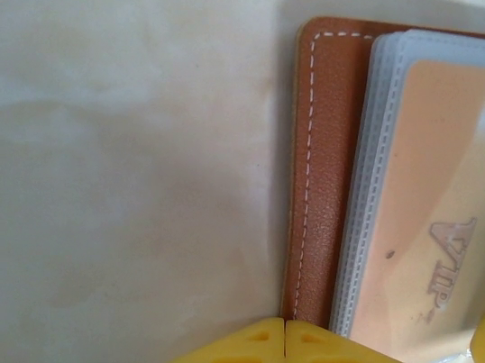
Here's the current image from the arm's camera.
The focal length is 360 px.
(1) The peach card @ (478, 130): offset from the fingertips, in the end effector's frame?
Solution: Right 4.3 cm, then up 5.3 cm, then forward 1.0 cm
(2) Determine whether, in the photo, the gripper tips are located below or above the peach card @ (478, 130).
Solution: Below
